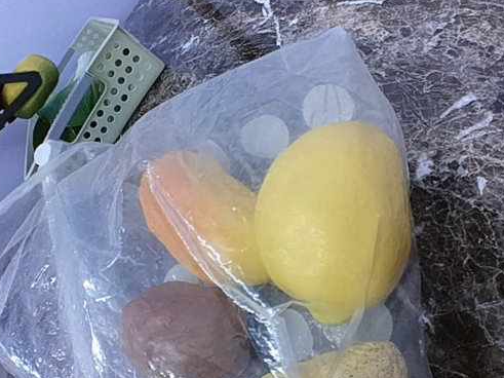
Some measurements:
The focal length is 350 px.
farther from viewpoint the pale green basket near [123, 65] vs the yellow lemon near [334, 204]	pale green basket
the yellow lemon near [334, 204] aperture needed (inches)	2.4
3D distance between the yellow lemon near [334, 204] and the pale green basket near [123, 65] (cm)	33.8
